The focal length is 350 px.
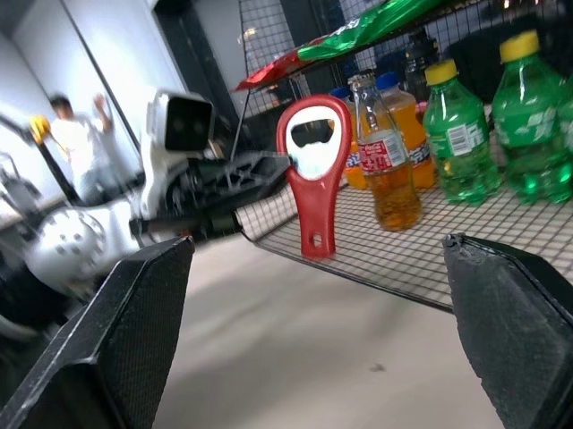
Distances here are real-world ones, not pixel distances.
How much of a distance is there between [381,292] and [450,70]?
22.9 centimetres

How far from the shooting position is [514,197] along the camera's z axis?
1.229 ft

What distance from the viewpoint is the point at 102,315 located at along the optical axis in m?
0.063

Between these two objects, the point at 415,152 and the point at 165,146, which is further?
the point at 415,152

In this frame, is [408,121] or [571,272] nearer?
[571,272]

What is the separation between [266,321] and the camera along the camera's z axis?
0.339m

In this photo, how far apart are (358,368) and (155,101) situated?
0.242m

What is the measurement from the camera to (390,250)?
0.371 metres

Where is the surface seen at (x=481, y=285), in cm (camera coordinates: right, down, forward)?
(4.6, 1.6, 8.0)

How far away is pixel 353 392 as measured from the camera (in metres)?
0.230

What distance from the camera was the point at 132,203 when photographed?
291 millimetres

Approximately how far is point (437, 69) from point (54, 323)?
1.422 feet

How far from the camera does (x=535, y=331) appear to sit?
6.3 cm

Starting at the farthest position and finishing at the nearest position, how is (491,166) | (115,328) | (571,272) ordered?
(491,166)
(571,272)
(115,328)

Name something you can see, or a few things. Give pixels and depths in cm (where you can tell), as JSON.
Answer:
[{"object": "opener", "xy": [315, 169], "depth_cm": 20.5}, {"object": "person", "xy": [75, 144]}]

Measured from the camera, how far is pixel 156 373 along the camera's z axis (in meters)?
0.073

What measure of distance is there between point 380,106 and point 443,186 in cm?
11.6

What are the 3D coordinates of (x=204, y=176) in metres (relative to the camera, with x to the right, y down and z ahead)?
(-0.053, -0.026, 0.242)
